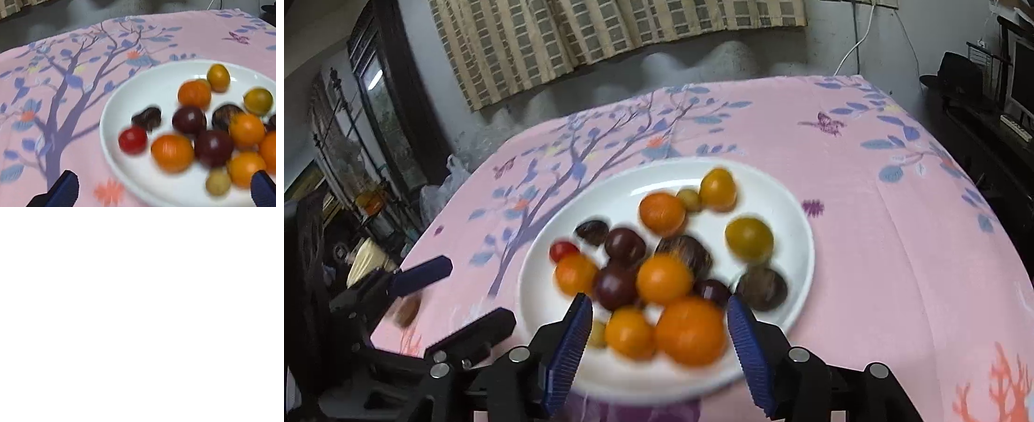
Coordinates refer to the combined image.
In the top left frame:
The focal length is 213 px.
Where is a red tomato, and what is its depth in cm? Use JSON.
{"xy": [132, 140], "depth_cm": 22.2}
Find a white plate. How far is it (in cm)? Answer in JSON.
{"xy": [132, 80], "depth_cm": 29.9}
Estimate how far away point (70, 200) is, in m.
0.097
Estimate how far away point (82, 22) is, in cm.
91.8
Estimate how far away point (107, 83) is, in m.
0.351
